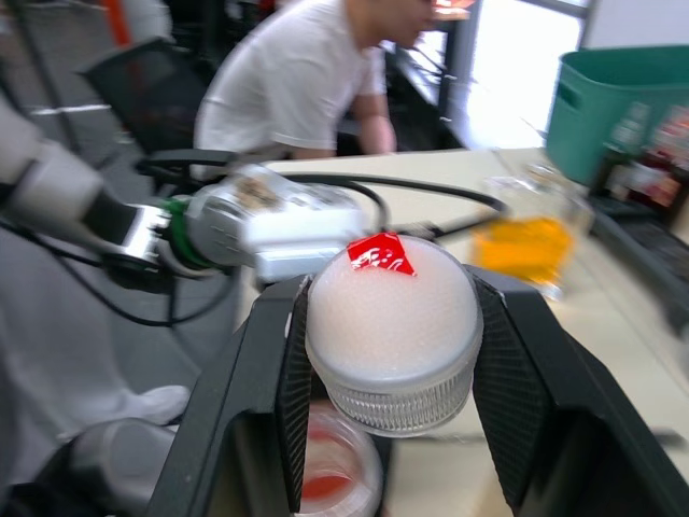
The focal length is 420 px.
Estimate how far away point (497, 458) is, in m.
0.08
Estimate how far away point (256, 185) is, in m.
0.25
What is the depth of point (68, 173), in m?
0.29
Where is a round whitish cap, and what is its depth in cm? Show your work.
Location: (393, 336)
Edge pixels: (307, 336), (480, 336)
Span in the image = 480 - 307 = 173 px
True span ≈ 3.4 cm
Depth = focal length * true span / span in the image = 420 * 3.4 / 173 = 8.3 cm
